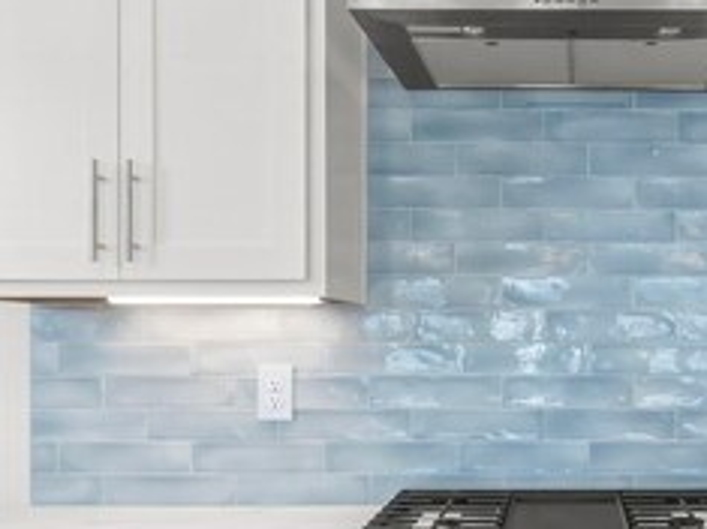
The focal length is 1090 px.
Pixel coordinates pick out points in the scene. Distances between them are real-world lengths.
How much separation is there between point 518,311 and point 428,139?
0.42 meters

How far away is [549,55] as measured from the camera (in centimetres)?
212

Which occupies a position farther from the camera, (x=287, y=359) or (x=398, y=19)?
(x=287, y=359)

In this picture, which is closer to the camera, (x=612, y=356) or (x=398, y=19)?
(x=398, y=19)

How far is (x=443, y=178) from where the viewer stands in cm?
241

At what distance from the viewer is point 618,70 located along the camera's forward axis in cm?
219

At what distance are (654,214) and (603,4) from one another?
2.14ft

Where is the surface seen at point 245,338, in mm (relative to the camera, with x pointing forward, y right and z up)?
(2458, -224, -164)

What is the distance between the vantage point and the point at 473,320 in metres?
2.38

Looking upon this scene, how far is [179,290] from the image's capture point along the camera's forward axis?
2.12 metres

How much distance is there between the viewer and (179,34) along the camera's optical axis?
2.13 meters

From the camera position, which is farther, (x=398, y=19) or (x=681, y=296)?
(x=681, y=296)

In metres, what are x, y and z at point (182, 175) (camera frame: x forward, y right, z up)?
(2.11, -0.30, 0.16)

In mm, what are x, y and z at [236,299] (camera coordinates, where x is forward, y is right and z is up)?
(2145, -211, -69)

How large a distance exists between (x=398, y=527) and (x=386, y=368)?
491 mm

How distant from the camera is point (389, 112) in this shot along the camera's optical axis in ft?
7.98

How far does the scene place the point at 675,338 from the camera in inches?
90.4

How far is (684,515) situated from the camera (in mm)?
1979

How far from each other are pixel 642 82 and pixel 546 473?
86 centimetres

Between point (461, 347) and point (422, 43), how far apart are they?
0.66 meters

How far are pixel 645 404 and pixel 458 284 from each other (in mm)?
486
